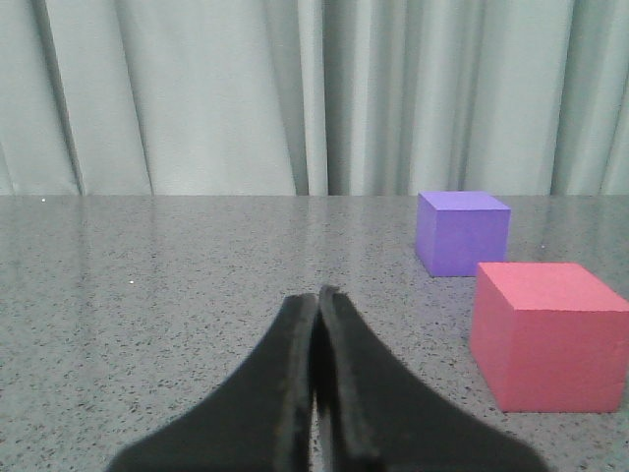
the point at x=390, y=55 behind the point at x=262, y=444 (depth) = 59.7 centimeters
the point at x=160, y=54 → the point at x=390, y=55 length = 30.2 centimeters
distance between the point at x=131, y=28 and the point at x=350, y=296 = 46.1 centimeters
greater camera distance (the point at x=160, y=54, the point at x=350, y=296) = the point at x=160, y=54
